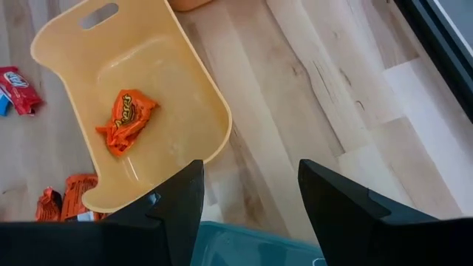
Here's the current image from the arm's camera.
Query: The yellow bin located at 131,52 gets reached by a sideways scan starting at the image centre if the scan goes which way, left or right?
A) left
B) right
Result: A) left
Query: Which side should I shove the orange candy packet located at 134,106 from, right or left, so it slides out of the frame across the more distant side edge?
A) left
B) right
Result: A) left
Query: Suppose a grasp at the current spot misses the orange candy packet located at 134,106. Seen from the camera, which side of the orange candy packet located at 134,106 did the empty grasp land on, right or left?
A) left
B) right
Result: B) right
